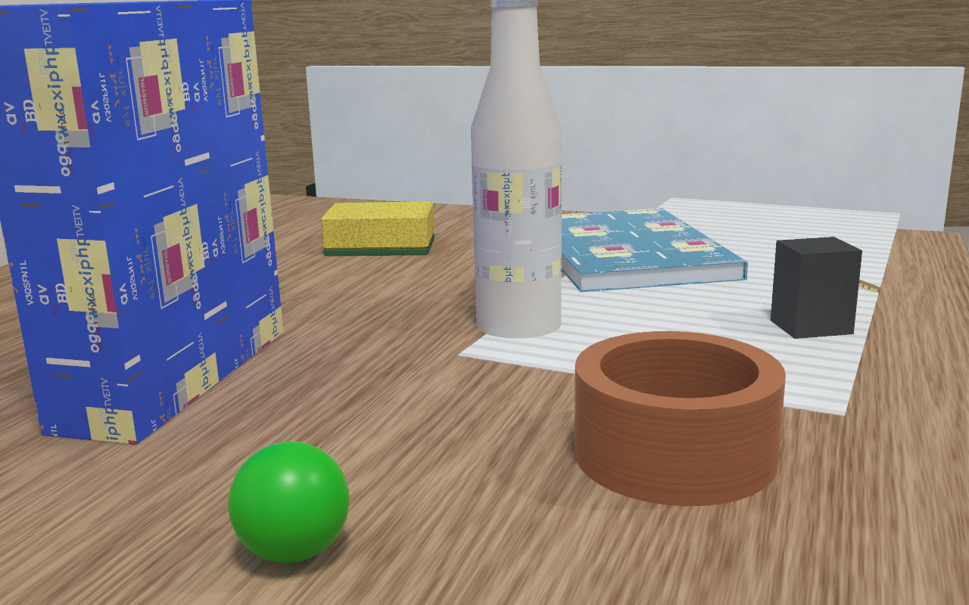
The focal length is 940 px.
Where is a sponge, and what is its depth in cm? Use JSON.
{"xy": [378, 228], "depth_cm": 84.1}
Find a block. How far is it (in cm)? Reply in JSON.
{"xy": [815, 286], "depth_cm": 61.2}
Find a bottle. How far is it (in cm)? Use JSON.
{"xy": [516, 184], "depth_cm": 60.2}
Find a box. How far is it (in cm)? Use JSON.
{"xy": [134, 207], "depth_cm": 48.4}
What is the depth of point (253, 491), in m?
0.37
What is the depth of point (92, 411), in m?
0.50
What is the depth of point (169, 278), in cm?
51.8
